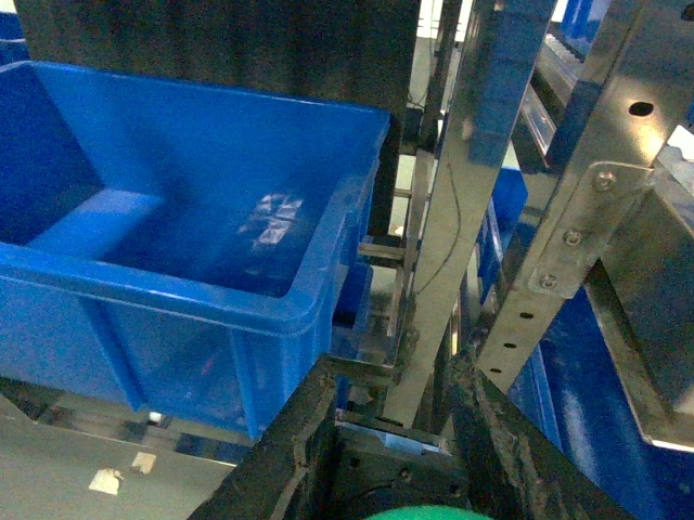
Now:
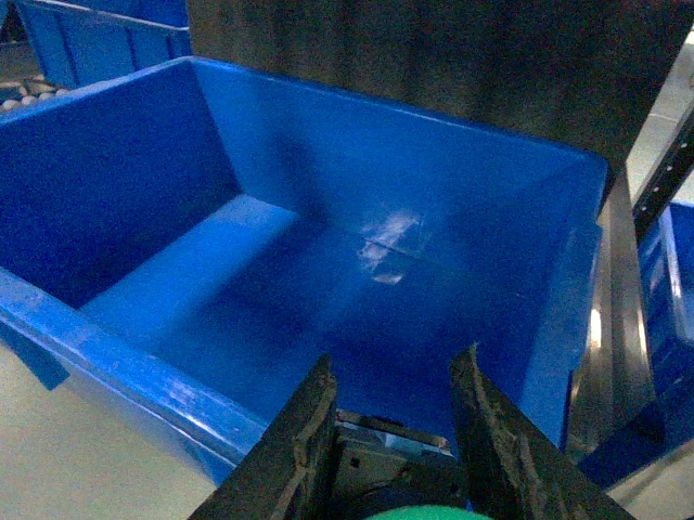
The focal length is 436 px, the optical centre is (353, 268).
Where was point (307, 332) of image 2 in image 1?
hidden
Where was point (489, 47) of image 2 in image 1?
[291, 35]
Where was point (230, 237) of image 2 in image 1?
[99, 223]
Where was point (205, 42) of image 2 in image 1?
[42, 48]
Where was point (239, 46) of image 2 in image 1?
[78, 48]
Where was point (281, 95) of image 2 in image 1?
[127, 89]
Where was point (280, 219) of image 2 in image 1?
[146, 203]
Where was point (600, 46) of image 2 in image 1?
[366, 30]
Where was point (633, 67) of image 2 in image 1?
[390, 44]
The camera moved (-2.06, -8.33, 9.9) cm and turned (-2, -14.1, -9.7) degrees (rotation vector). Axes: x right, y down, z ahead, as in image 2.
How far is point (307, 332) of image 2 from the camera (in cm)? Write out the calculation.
In image 1: hidden, so can't triangulate
Depth by eye: about 42.0 cm
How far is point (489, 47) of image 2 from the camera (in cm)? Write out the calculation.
In image 1: (291, 35)
Lens distortion: small
Corrected for the turn = (291, 35) rotated by (2, 14.1, 9.7) degrees = (441, 15)
Shift in x = 441 - 489 = -48 px
Pixels from centre = 441 - 353 = 88 px
Depth = (focal length * move right - pixels from centre * move ahead) / shift = (436 * (-2.06) - 88 * 9.9) / (-48) = (-898.16 - 871.2) / (-48) = -1769.36 / (-48) = 36.9 cm
